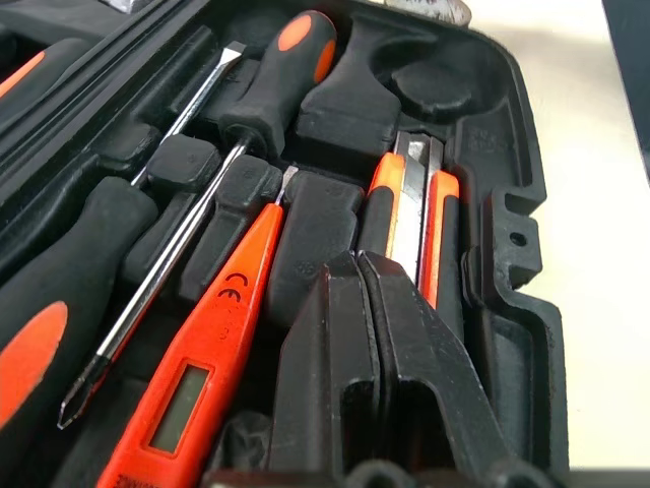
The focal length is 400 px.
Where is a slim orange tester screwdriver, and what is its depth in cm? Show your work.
Location: (207, 366)
Edges: (172, 338), (241, 374)
Size in the image = √((241 - 172)² + (374 - 338)²) = 78 px
Actual size ≈ 1.7 cm
Depth = focal length · actual size / size in the image = 400 · 1.7 / 78 = 8.7 cm
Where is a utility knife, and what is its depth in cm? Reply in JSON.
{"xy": [410, 218], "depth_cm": 12.1}
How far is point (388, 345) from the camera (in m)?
0.061
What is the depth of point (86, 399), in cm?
8.8
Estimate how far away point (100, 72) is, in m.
0.128
